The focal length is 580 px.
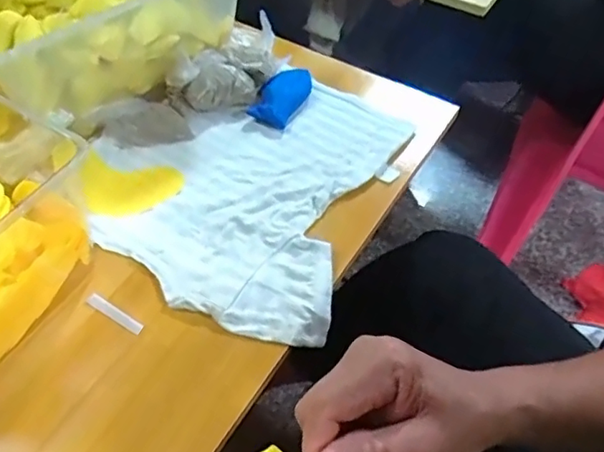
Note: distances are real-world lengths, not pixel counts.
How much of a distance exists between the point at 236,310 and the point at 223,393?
71 mm

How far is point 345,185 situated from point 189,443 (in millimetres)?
282

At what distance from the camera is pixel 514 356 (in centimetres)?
61.6

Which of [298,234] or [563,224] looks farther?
[563,224]

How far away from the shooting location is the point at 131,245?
1.745 ft

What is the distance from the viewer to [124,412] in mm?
445

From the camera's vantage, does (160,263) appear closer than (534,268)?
Yes

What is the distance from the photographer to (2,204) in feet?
1.715

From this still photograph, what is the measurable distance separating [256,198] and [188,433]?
0.763ft

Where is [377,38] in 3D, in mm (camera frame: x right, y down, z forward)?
(137, -342, 1054)

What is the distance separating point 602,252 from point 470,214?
260 mm

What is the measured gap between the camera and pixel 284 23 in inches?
39.58

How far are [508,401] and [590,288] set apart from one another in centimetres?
90.3

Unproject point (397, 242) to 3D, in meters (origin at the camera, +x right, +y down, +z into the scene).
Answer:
(0.192, 0.033, 1.175)

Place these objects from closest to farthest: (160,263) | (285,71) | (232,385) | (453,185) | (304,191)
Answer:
(232,385) < (160,263) < (304,191) < (285,71) < (453,185)

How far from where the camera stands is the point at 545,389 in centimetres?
32.8

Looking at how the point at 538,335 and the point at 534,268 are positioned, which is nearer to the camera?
the point at 538,335

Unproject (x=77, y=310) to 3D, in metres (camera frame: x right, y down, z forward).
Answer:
(-0.195, 0.074, 0.494)

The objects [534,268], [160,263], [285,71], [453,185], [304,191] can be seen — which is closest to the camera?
[160,263]

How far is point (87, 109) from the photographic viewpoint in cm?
59.1

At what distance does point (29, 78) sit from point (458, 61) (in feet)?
2.428

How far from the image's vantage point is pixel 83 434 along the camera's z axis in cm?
43.4

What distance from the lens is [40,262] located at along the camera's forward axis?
45.3 cm
